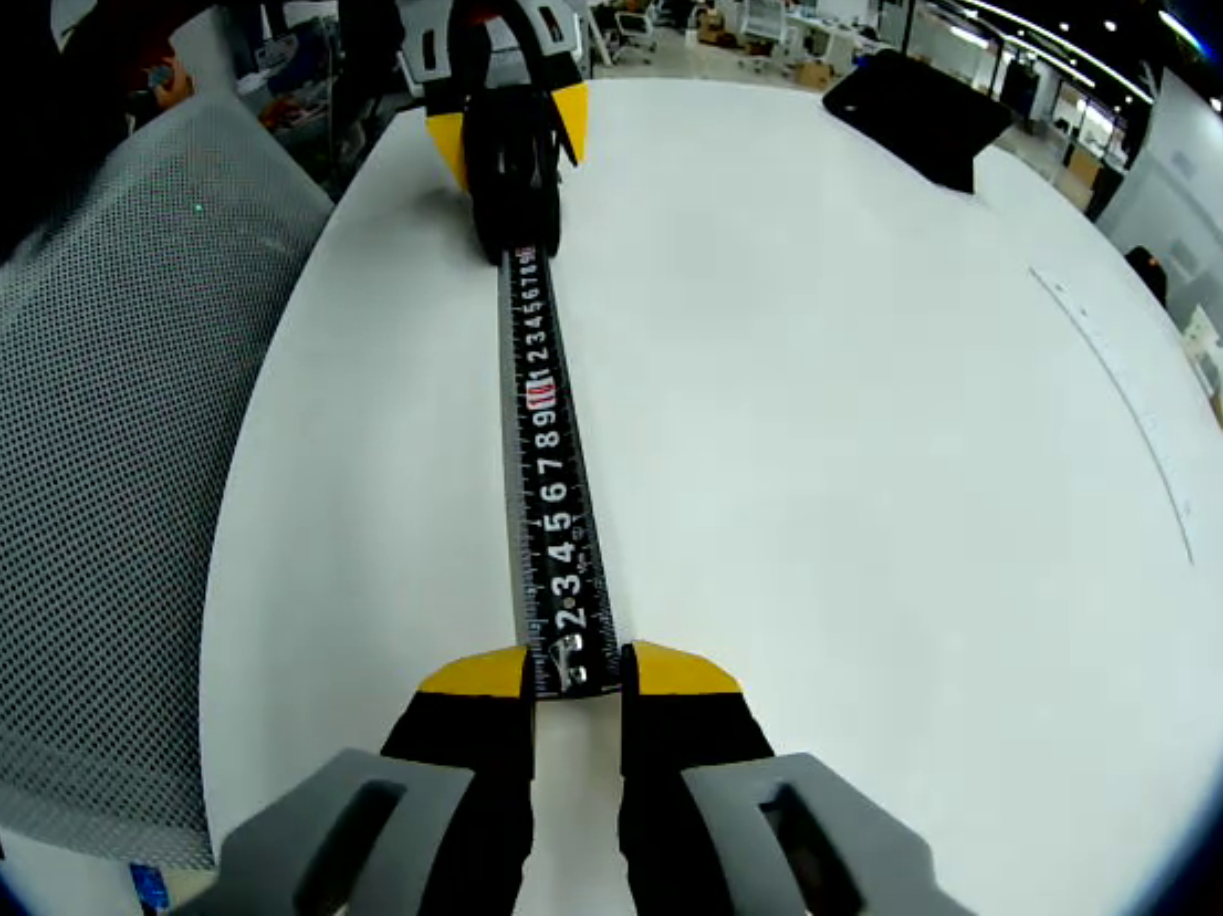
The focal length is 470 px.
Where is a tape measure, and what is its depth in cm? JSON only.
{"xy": [571, 640], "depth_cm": 11.6}
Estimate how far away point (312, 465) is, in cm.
16.8
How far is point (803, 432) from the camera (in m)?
0.165
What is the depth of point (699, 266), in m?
0.223
